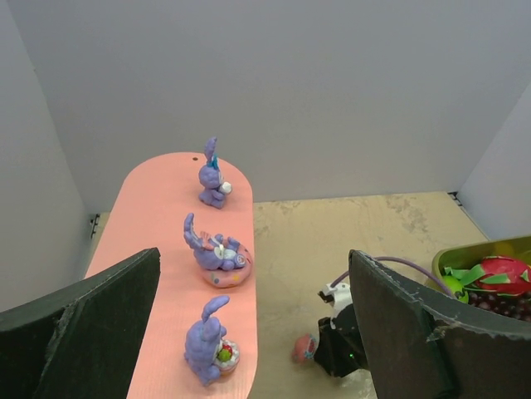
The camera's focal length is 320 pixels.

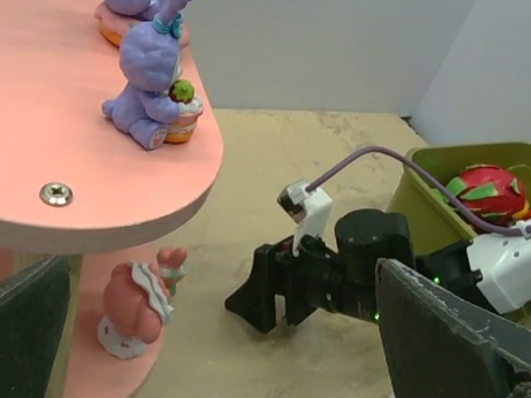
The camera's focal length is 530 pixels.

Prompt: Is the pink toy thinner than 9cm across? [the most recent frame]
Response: yep

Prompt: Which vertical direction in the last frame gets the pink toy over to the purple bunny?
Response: up

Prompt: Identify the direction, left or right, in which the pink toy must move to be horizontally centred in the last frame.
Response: right

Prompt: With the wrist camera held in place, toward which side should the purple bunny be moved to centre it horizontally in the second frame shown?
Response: right

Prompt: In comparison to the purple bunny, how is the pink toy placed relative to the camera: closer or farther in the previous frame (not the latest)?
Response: farther

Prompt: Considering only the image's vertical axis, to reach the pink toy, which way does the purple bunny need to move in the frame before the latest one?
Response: down

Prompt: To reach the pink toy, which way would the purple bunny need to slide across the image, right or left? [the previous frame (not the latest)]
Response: right

